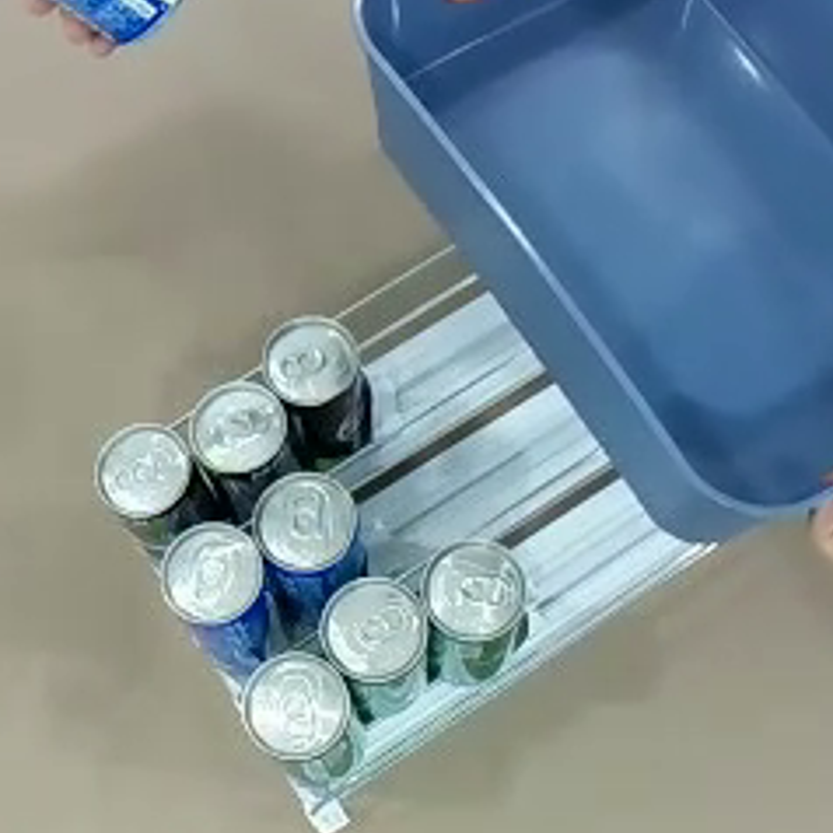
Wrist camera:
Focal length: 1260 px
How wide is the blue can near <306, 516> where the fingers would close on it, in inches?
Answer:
2 in
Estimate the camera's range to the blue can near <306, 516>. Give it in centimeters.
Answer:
62 cm
